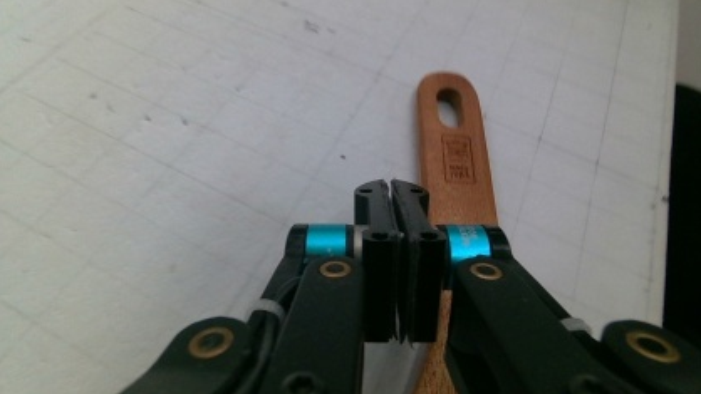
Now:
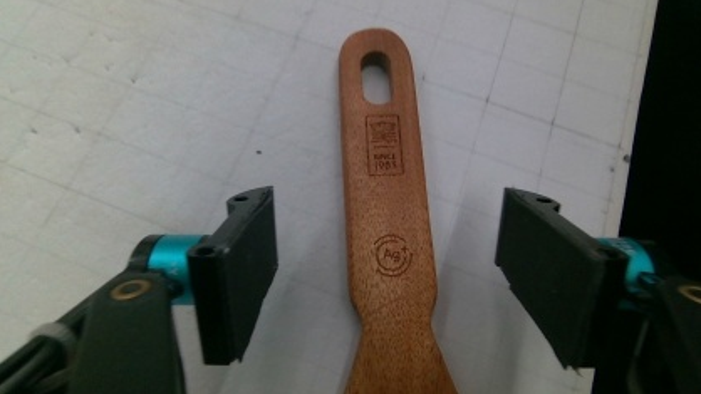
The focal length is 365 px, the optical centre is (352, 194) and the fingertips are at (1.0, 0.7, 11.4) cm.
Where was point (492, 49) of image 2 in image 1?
[542, 101]
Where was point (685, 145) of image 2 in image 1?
out of view
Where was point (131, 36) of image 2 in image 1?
[240, 57]
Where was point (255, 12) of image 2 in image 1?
[345, 52]
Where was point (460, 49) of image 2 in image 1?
[515, 98]
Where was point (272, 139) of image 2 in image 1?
[355, 148]
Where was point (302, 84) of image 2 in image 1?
[382, 108]
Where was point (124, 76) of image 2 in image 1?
[231, 85]
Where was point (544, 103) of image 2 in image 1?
[588, 147]
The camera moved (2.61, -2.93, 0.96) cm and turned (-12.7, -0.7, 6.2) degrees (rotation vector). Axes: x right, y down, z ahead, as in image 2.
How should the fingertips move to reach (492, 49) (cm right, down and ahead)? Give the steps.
Match in image 1: (542, 101)
Lens distortion: small
Without the rotation = (542, 101) rotated by (12.7, 0.7, -6.2) degrees = (549, -16)
Disparity in y = -16 - 49 = -65 px
Pixels from centre = -16 - 194 = -210 px
Depth = (focal length × move down - pixels from centre × move ahead) / disparity = (365 × (-2.93) - (-210) × 0.96) / (-65) = (-1069.45 - (-201.6)) / (-65) = -867.85 / (-65) = 13.4 cm
Right of the camera = (x - centre x) × depth / focal length = (492 - 352) × 13.4 / 365 = 5.1 cm
Down from the camera = (y - centre y) × depth / focal length = (49 - 194) × 13.4 / 365 = -5.3 cm
From the fingertips = (right, down, depth) - fingertips = (5.1, -5.3, 13.4) - (1.0, 0.7, 11.4) = (4.1, -6.0, 2.0) cm
If I closed now, would that point be between the fingertips? no
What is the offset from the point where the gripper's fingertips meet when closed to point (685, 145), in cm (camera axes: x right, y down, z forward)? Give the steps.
Match in image 1: out of view, so can't triangulate
Depth ≈ 12.3 cm
Right of the camera = (x - centre x) × depth / focal length = (685 - 352) × 12.3 / 365 = 11.2 cm
Down from the camera = (y - centre y) × depth / focal length = (145 - 194) × 12.3 / 365 = -1.7 cm
From the fingertips = (right, down, depth) - fingertips = (11.2, -1.7, 12.3) - (1.0, 0.7, 11.4) = (10.2, -2.4, 0.9) cm
If I closed now, would that point be between the fingertips? no
